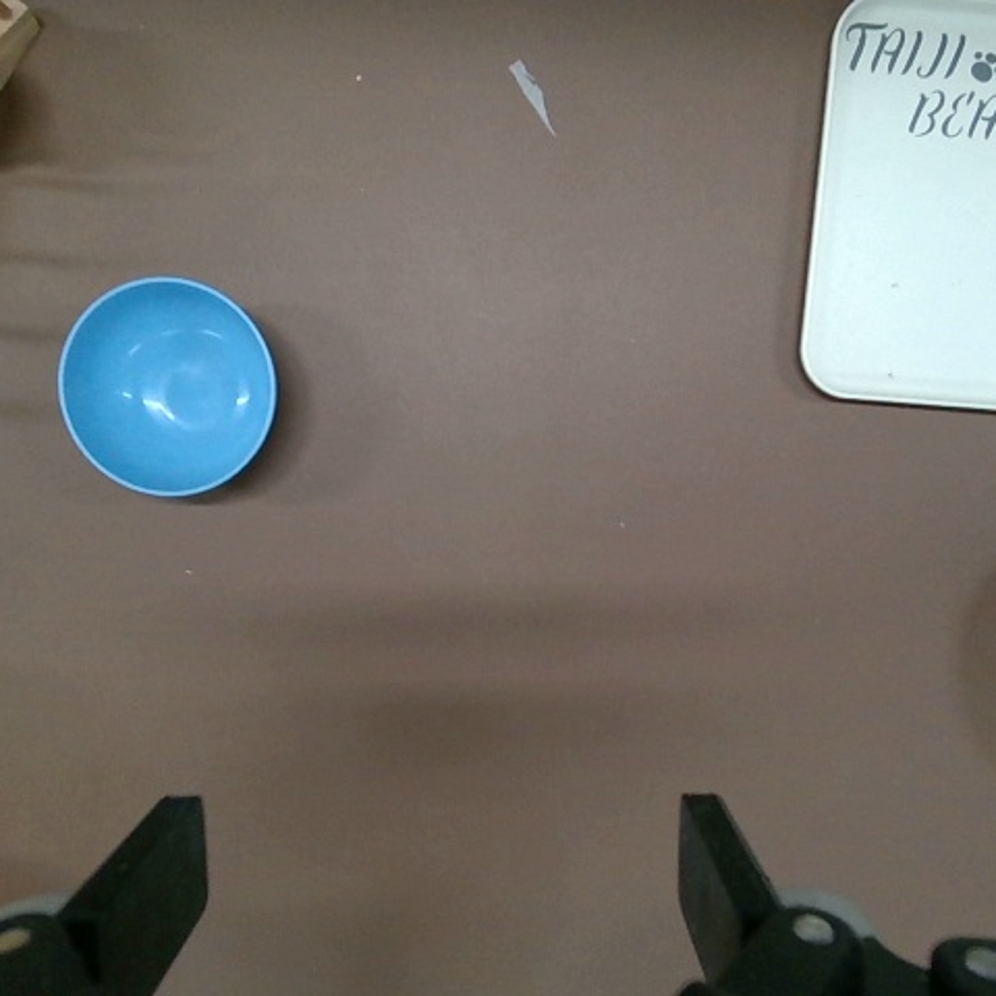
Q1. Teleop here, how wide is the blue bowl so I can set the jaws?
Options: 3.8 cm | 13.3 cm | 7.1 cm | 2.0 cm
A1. 13.3 cm

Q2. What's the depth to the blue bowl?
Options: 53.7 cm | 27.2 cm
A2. 53.7 cm

